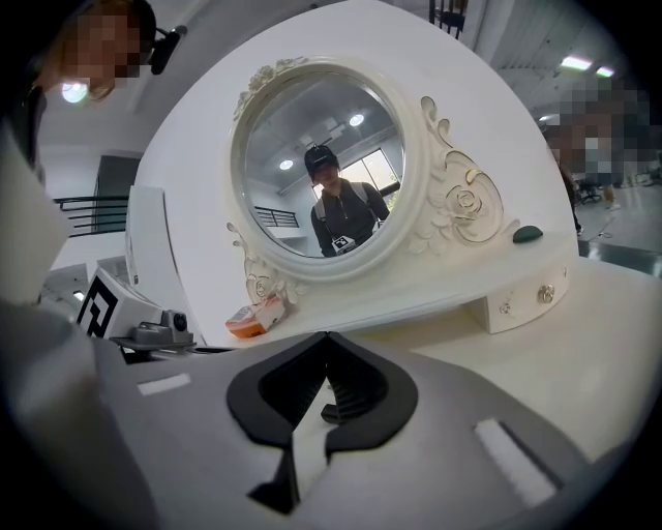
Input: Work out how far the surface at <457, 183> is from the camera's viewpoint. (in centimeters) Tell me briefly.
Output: In camera coordinates, the surface at <457, 183> has a depth of 22.0 cm.
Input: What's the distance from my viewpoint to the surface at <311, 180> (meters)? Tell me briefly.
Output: The distance from the camera to the surface at <311, 180> is 0.360 m.
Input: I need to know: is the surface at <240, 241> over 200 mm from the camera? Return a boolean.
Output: true
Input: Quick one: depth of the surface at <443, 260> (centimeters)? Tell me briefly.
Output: In this image, the depth of the surface at <443, 260> is roughly 25.7 cm.
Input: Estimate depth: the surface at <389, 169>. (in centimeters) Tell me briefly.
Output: The camera is separated from the surface at <389, 169> by 28.8 cm.
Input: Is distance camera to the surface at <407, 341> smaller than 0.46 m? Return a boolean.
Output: true
